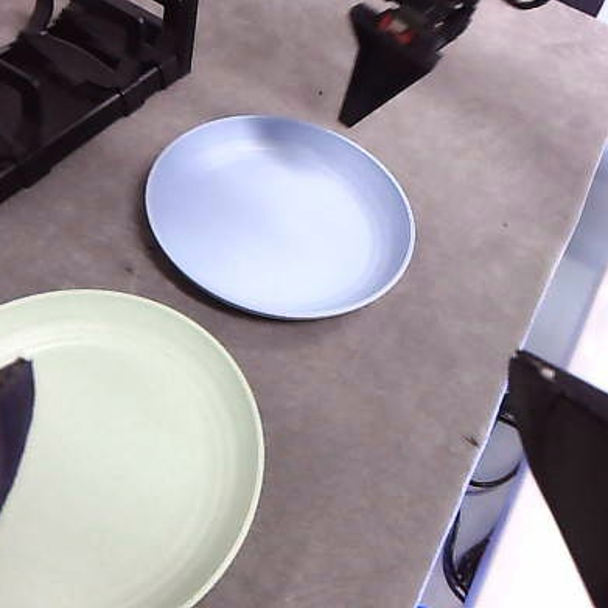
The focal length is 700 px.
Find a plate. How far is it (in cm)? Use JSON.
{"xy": [269, 207], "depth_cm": 54.0}
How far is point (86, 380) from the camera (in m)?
0.418
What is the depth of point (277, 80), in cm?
65.4
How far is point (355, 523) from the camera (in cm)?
39.5
